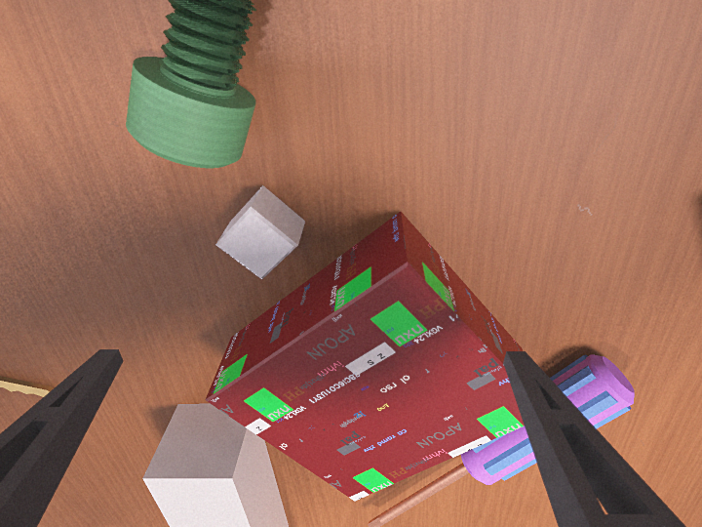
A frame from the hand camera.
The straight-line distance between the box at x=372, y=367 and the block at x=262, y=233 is 6 cm.
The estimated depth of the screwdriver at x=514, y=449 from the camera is 18 cm.
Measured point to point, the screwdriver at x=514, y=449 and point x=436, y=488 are 5 cm apart.
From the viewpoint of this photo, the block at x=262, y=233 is 13 cm away.
